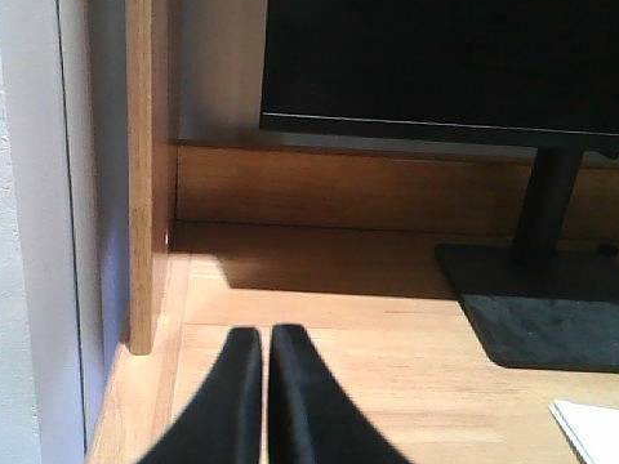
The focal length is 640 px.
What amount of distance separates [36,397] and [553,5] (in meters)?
0.437

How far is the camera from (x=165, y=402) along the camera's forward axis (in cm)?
40.1

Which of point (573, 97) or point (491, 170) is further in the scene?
point (491, 170)

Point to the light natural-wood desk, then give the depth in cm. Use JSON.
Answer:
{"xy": [383, 316], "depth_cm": 52.4}

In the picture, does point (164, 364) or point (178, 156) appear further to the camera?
point (178, 156)

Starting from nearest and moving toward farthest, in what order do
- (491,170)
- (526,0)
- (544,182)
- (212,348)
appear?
(526,0) < (212,348) < (544,182) < (491,170)

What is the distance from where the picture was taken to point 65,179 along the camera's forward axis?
461 millimetres

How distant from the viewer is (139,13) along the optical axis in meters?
0.345

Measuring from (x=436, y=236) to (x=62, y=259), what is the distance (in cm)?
37.2

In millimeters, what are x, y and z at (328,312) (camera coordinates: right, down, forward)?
(15, 66, 521)

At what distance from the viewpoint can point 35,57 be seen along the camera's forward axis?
1.257ft

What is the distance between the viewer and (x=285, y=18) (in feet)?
1.345

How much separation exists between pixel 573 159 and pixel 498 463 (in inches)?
11.20

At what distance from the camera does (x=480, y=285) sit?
0.573 metres

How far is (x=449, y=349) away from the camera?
492mm

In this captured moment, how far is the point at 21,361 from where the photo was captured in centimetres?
42.7

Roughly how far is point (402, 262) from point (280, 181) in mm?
142

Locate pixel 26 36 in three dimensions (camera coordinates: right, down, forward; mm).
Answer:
(-168, -116, 367)
